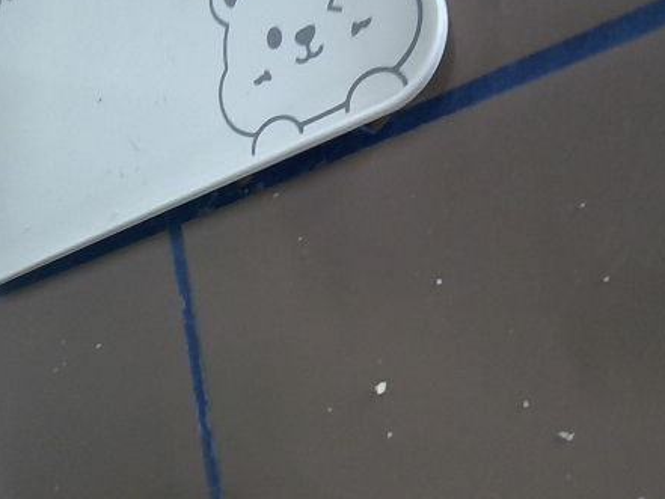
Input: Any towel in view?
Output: No
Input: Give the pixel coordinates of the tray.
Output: (148, 58)
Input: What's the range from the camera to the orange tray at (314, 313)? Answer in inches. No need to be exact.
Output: Not in this picture
